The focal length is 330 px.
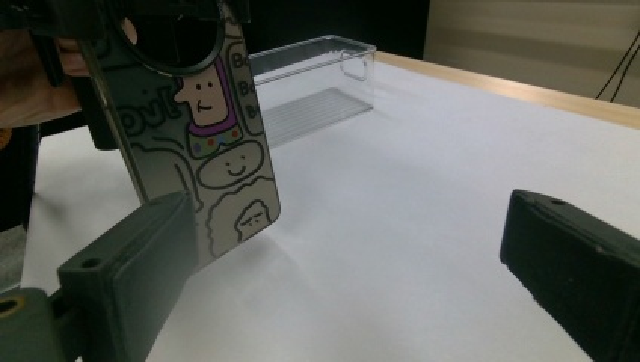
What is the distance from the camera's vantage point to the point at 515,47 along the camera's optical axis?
1.34 metres

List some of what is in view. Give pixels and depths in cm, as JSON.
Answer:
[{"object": "case", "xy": [221, 156], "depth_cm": 18.2}]

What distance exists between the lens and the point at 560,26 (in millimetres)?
1195

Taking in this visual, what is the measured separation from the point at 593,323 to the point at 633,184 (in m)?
0.26

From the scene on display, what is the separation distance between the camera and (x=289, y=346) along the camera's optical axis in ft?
0.57

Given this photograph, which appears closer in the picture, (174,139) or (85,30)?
(85,30)

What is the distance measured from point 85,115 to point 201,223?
0.388ft

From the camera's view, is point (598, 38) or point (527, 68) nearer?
point (598, 38)

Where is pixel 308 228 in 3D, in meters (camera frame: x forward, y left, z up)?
(0.247, 0.008, -0.036)

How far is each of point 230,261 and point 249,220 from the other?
45mm

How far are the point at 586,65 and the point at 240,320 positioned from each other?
150.4 centimetres

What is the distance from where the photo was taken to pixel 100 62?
0.14 metres

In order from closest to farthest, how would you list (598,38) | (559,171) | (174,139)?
(174,139), (559,171), (598,38)

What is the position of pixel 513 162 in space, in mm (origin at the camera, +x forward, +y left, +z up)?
(286, -170, 16)

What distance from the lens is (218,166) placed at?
18.2 cm

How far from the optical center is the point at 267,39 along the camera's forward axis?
3.426ft

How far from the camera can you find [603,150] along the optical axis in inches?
11.23

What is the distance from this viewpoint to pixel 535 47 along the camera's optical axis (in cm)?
128.5
